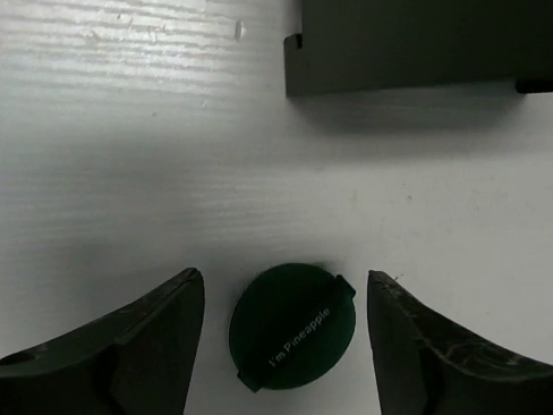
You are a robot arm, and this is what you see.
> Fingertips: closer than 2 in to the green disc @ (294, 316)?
yes
